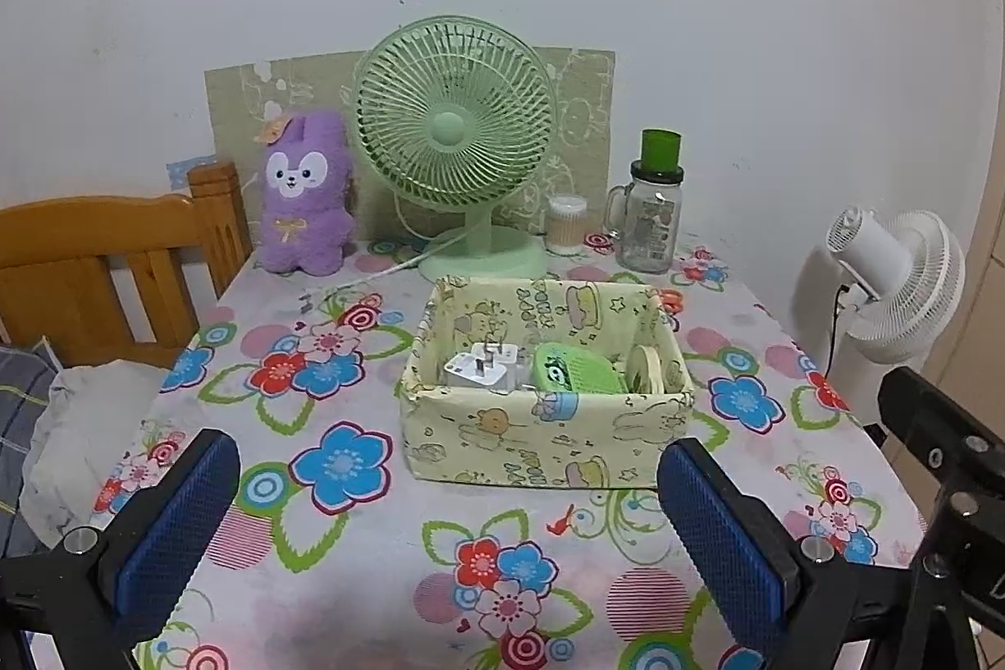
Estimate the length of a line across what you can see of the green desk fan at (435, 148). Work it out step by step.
True span: about 20.4 cm
Edges: (359, 148), (548, 148)
Apparent span = 548 - 359 = 189 px
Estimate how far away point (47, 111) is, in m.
0.636
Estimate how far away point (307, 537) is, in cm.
32.5
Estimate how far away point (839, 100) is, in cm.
64.5
